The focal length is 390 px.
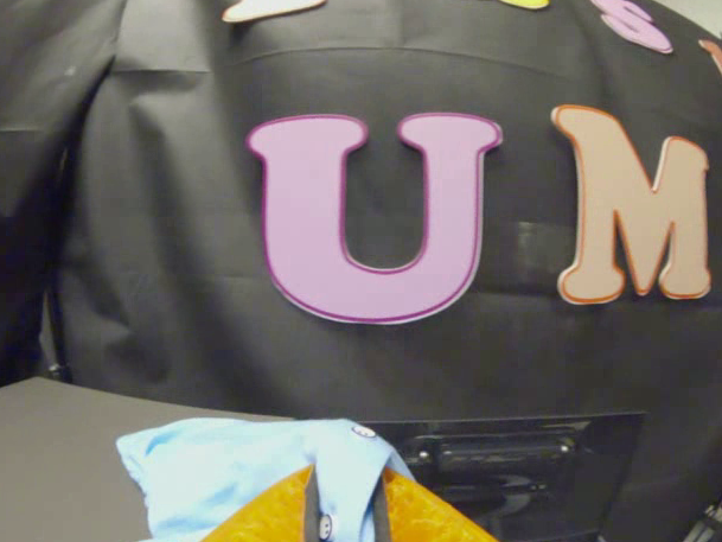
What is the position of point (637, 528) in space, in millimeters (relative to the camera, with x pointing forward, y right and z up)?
(449, 564, -556)

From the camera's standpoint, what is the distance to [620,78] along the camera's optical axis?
0.431m

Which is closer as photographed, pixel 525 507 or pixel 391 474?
pixel 391 474

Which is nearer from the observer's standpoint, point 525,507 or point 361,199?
point 525,507

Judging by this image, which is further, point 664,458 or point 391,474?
point 664,458

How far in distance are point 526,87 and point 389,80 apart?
18.0 centimetres

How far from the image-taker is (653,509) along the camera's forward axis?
0.446m

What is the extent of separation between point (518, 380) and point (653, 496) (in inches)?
18.14

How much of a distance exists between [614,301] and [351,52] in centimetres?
51.9

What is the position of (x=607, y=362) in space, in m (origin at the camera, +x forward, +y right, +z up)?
(0.451, 0.346, -0.134)

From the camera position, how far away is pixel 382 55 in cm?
44.5

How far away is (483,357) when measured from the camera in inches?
18.15

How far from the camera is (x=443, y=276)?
1.480 ft

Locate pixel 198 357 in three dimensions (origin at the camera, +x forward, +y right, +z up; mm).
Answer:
(481, -221, -129)

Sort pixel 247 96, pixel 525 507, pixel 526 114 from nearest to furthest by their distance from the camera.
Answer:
pixel 525 507, pixel 526 114, pixel 247 96

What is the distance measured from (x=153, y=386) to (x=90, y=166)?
376 mm

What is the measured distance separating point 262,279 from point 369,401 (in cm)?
22.6

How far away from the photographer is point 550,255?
43.9 centimetres

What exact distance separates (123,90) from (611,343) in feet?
2.685

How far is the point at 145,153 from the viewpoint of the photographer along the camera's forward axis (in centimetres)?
46.3

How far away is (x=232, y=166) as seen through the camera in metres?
0.474

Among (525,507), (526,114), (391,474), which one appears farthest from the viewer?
(526,114)

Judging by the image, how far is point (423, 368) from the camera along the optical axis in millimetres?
468
